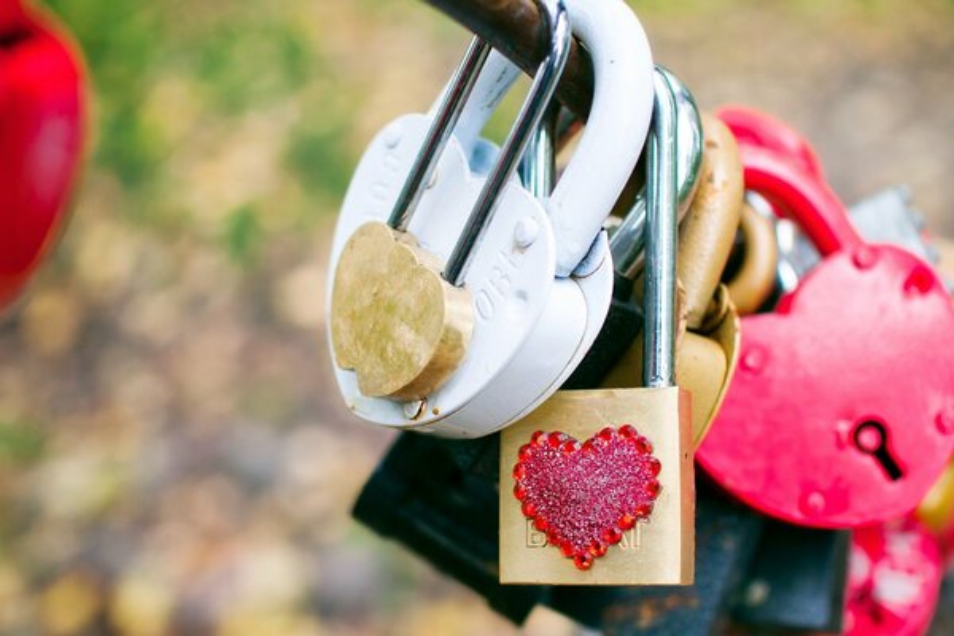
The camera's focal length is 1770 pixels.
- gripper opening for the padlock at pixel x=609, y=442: 3.7 cm
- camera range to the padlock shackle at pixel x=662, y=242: 37.1 cm
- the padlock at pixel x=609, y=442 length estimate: 10.2 cm
